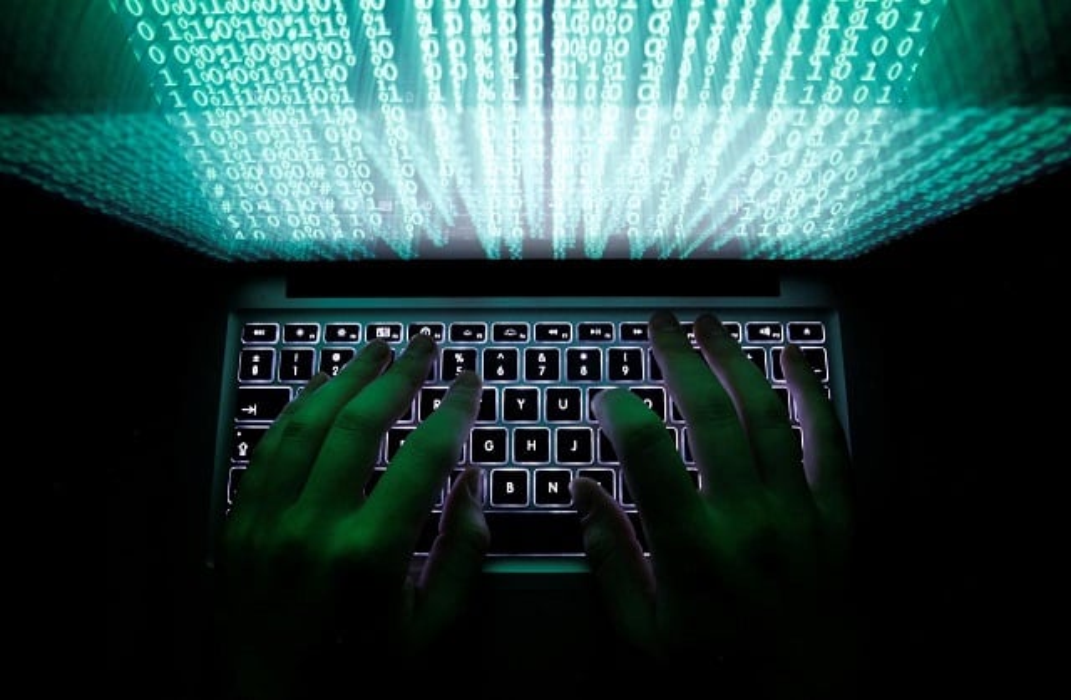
<question>What is the longest dimension of the laptop keyboard?</question>
<answer>272 mm.</answer>
<question>how long is the thing, the spacebar at [531, 533]</question>
<answer>95 mm.</answer>
<question>Depth reading at the laptop keyboard?</question>
<answer>282 mm.</answer>
